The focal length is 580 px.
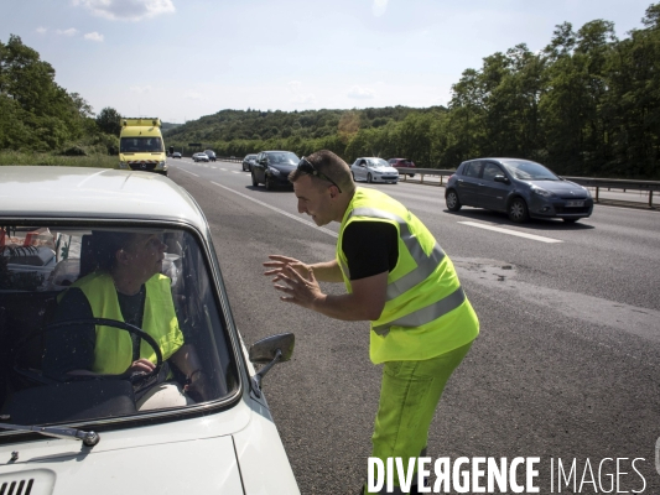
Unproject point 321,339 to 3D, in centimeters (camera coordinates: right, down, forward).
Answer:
(-9, 92, 575)

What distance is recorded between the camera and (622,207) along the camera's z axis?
770 inches

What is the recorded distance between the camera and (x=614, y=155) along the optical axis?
43.9 m

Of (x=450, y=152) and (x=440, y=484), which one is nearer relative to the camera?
(x=440, y=484)

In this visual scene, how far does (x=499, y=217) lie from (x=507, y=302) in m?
9.42

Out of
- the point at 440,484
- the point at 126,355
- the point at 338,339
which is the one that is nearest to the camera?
the point at 126,355

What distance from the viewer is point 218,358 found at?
209 centimetres

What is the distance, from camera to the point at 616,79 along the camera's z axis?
43.4 m

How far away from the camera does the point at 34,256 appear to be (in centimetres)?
234

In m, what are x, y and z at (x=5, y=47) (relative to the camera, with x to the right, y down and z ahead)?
(-36.93, -22.77, 65.07)

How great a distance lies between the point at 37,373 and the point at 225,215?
1435cm

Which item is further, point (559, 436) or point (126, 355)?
point (559, 436)

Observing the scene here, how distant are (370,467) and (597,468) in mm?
1817

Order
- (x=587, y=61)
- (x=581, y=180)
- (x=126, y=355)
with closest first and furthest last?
(x=126, y=355), (x=581, y=180), (x=587, y=61)

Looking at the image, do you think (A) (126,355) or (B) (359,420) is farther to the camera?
(B) (359,420)

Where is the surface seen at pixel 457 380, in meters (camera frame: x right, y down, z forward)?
(1.04, 1.09, 4.75)

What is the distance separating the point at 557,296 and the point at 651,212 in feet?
41.1

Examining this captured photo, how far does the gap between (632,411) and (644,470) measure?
803 millimetres

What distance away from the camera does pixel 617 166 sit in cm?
4316

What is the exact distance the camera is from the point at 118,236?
2203mm

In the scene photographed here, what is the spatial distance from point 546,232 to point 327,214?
38.4ft

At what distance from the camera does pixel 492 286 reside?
8.00 meters

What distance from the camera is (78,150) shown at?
46.0 meters
